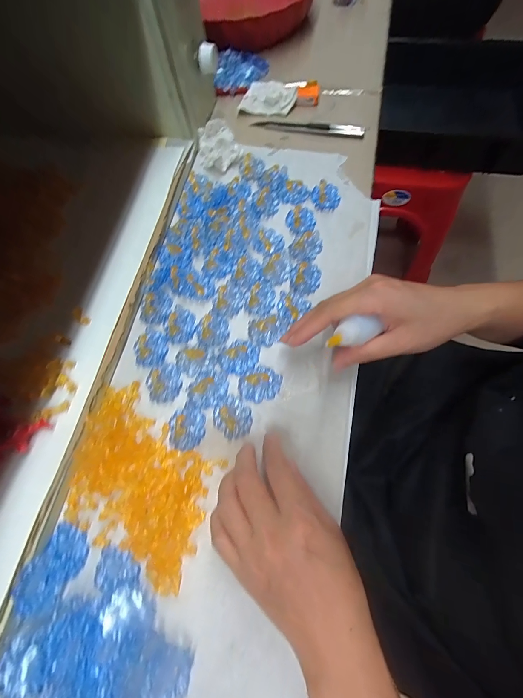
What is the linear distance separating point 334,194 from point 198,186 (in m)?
0.157

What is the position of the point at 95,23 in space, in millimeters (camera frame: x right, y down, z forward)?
(-155, -304, 284)

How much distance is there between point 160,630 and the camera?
209 mm

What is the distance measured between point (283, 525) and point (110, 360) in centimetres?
20.1

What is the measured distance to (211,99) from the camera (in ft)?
1.355

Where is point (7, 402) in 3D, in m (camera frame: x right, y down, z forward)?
(-0.215, 0.045, 0.258)

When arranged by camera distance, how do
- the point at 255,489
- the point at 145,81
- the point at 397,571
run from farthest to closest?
the point at 145,81 > the point at 397,571 > the point at 255,489

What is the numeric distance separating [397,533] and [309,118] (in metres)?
0.482

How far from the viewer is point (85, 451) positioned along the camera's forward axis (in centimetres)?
24.8

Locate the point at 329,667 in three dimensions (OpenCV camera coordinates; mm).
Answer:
(37, 176, 168)

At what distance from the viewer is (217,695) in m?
0.199

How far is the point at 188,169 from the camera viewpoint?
1.185 feet

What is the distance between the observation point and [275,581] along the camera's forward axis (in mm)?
179

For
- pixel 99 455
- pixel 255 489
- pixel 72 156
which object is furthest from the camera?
pixel 72 156

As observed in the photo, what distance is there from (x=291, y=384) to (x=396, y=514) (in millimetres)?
166

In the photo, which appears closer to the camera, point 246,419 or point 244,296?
point 246,419

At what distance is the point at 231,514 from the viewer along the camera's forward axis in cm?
19.8

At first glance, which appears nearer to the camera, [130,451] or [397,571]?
[130,451]

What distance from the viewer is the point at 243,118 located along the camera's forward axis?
1.293 ft

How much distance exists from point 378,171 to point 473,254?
30.72 inches

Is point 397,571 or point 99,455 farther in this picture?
point 397,571

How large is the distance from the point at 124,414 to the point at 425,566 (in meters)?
0.296

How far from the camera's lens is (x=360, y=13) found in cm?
48.2
